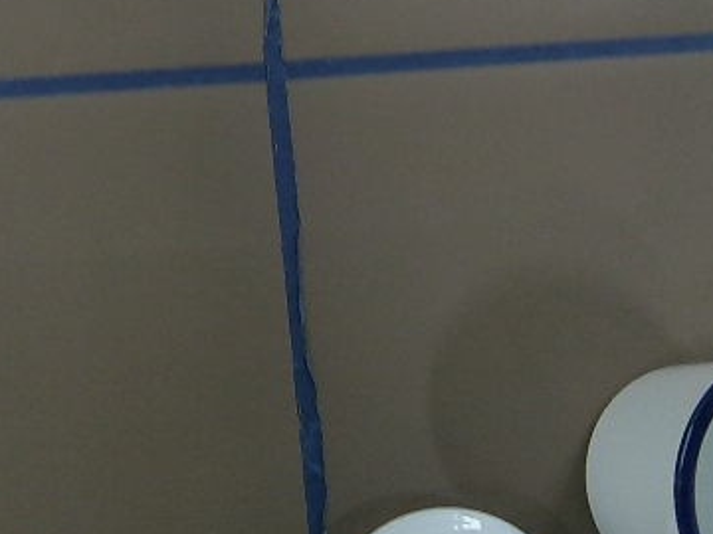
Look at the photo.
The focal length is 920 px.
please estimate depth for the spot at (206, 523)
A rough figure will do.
38cm
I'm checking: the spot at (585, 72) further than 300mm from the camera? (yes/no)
yes
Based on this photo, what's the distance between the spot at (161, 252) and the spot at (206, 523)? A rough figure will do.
11cm
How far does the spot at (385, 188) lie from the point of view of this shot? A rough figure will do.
41cm
